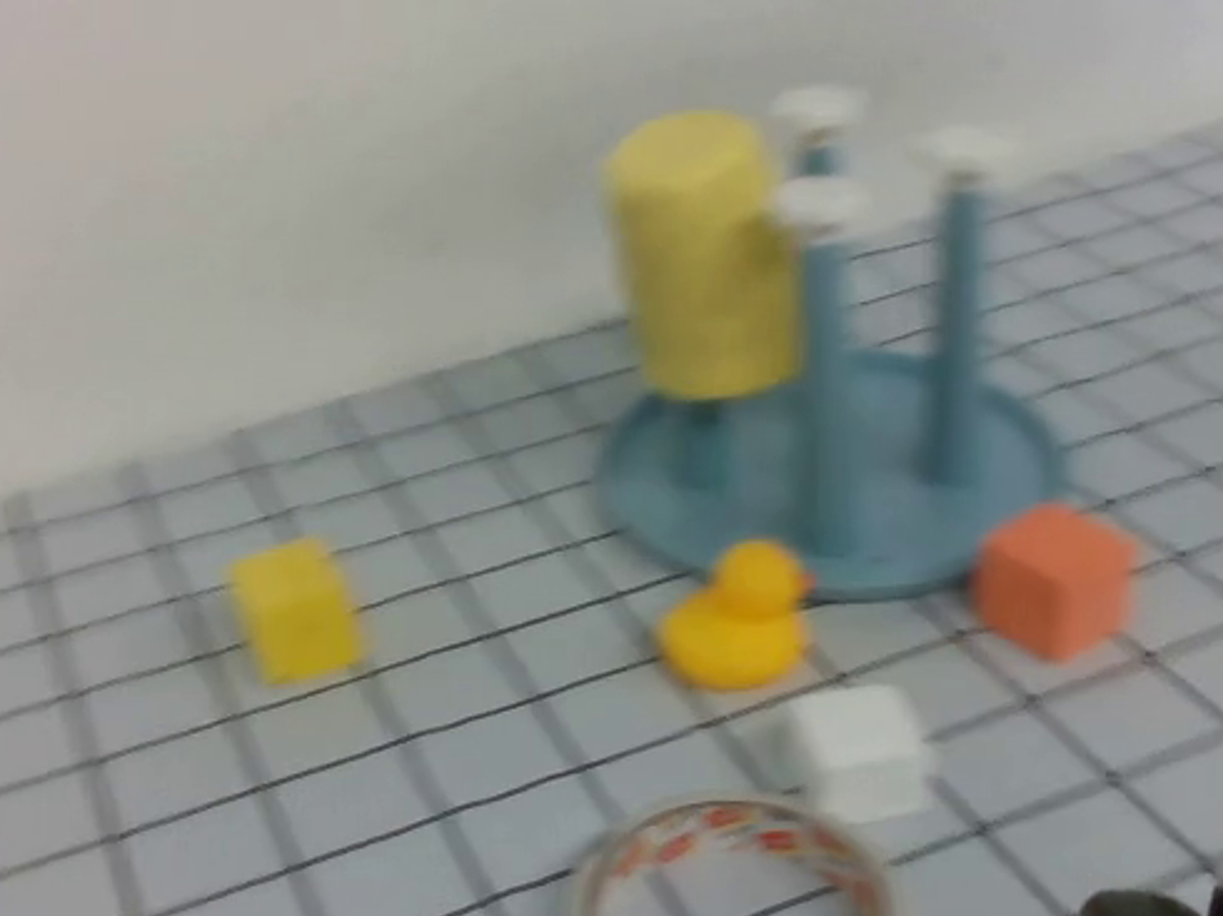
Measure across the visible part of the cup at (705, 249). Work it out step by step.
Physical span ~ 10.5 cm
Edge pixels: (683, 113), (730, 396)
Apparent span = sqrt((730 - 683)**2 + (396 - 113)**2) = 287 px
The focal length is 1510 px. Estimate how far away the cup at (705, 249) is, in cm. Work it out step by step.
Distance from the camera = focal length * physical span / apparent span = 1510 * 10.5 / 287 = 55.2 cm
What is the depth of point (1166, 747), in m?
0.48
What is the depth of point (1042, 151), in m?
0.86
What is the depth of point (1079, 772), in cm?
47.4
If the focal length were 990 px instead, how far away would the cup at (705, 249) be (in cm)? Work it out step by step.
Distance from the camera = focal length * physical span / apparent span = 990 * 10.5 / 287 = 36.2 cm
